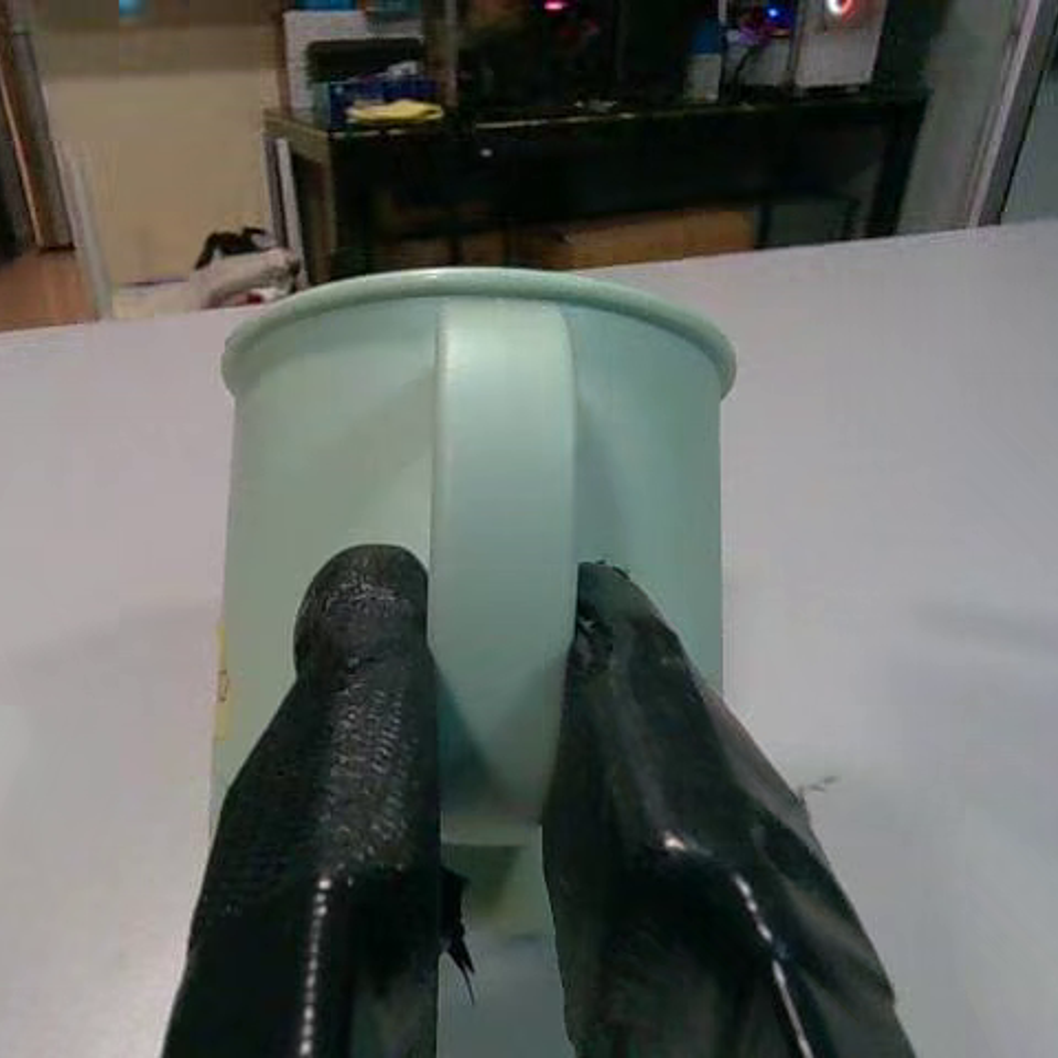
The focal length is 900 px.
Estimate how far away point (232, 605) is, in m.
0.13
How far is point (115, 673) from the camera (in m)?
0.24
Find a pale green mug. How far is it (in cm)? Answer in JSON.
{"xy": [505, 424], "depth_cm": 8.2}
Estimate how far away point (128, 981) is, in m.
0.17
